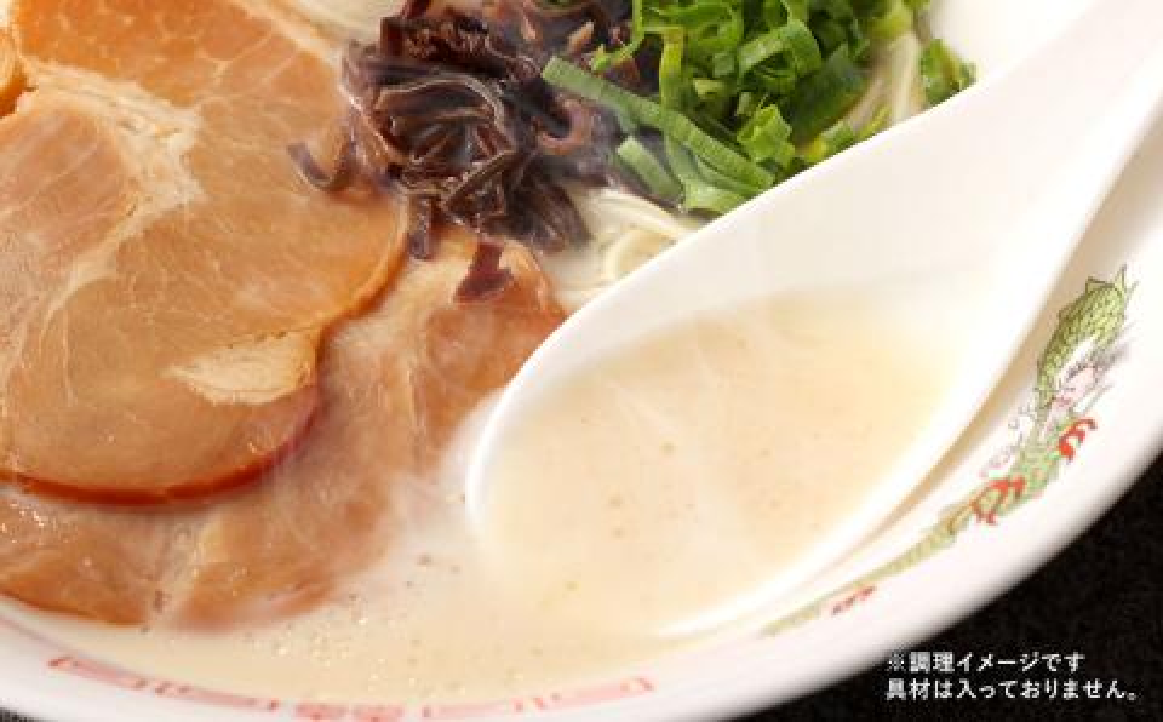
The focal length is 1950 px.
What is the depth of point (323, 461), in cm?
25.1
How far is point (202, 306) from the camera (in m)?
0.259
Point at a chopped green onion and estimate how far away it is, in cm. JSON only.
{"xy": [657, 119], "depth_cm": 27.7}
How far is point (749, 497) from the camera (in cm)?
24.5
